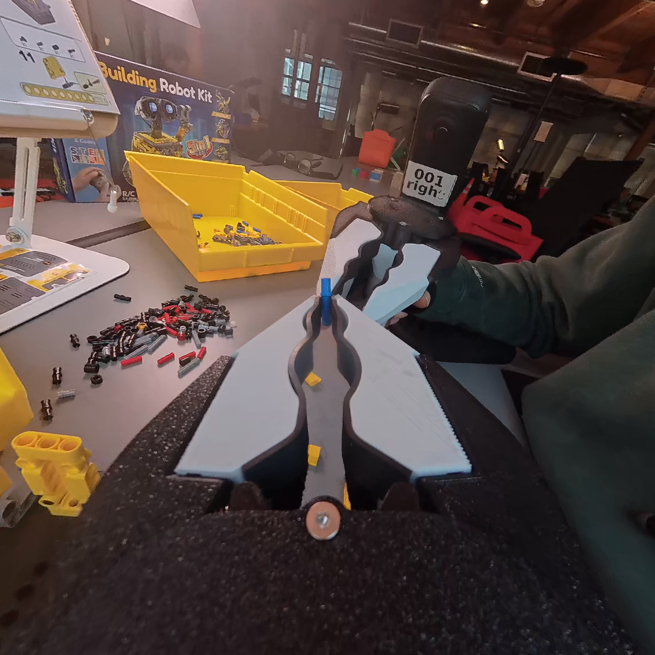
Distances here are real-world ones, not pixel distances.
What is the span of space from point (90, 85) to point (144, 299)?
226 mm

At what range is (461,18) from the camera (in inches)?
171.57

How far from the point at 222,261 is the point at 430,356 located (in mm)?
290

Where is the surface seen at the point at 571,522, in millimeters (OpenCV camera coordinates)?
(169, 135, 205)

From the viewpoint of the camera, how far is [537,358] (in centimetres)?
43.7

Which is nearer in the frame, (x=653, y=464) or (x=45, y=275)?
(x=653, y=464)

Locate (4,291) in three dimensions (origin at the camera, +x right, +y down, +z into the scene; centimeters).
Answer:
(-31.2, -3.5, 29.5)

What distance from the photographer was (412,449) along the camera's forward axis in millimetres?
68

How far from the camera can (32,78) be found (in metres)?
0.270

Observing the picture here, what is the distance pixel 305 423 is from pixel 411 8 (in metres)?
5.964

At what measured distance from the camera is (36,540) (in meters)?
0.140

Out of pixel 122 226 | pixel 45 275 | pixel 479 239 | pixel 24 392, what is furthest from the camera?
pixel 479 239

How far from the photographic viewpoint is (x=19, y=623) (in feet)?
0.387

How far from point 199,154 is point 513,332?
0.689 metres

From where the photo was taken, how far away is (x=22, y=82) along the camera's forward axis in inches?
10.31

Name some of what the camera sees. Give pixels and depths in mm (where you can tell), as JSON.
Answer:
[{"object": "table", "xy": [135, 394], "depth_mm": 244}, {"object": "small blue pin", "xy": [325, 300]}, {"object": "yellow bin", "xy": [225, 219]}]

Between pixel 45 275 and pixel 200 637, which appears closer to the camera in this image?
pixel 200 637

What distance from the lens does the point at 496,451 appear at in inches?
2.66
